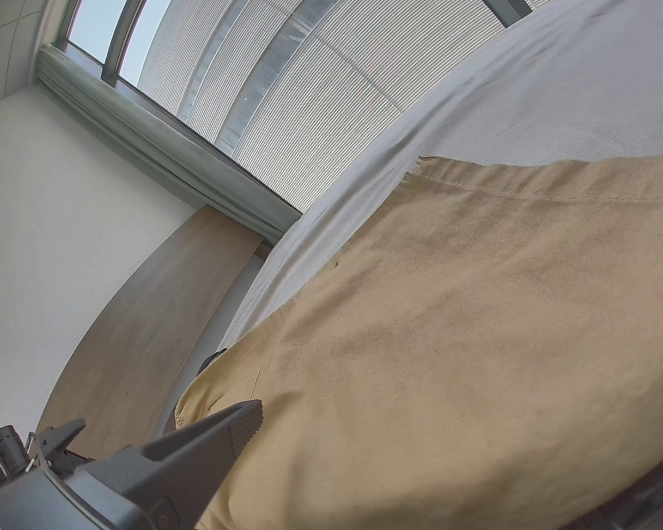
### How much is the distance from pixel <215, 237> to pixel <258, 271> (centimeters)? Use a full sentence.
In the real scene, pixel <215, 237> and pixel <258, 271> are separated by 29.0cm, point to point.

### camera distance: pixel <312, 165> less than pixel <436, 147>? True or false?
False.

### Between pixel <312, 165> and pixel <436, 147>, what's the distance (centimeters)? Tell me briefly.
Measured point to point, pixel <312, 165> and pixel <436, 147> are 102.5cm apart.

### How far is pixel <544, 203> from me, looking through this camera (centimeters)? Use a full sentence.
As far as I can tell, pixel <544, 203> is 7.9cm from the camera.

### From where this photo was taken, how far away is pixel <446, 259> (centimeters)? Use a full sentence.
From where the picture was taken, pixel <446, 259> is about 11.6cm away.

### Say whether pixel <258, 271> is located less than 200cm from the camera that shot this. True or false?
True.

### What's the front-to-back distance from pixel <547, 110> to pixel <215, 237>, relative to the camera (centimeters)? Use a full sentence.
Compared with pixel <547, 110>, pixel <215, 237> is farther from the lens by 111.6cm.

